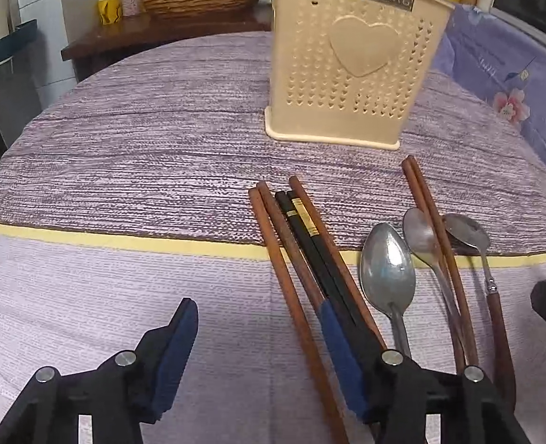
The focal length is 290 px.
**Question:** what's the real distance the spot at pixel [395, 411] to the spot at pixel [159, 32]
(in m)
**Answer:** 0.812 m

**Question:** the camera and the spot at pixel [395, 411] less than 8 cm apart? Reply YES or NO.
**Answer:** YES

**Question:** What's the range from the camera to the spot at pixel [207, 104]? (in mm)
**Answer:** 287 mm

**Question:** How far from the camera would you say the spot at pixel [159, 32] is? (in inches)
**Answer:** 22.9 in

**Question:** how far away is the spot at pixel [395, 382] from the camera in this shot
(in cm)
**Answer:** 6.2 cm

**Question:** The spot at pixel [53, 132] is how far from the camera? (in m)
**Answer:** 0.248 m

